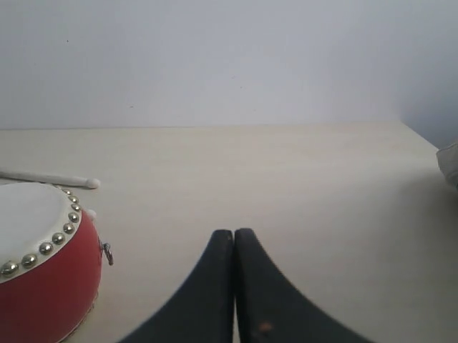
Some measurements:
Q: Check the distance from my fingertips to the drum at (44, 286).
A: 20 cm
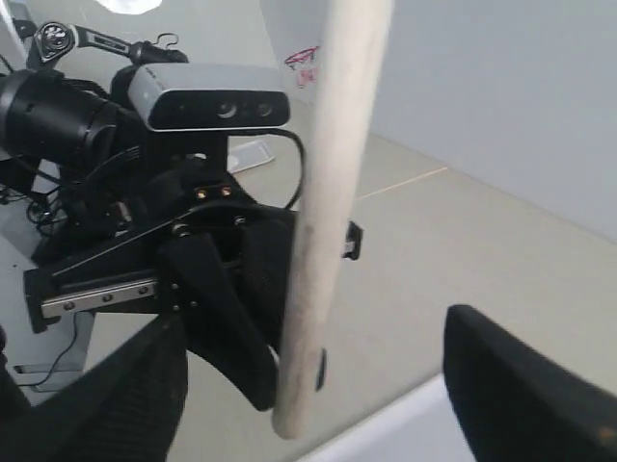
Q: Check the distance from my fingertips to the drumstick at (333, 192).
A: 4 cm
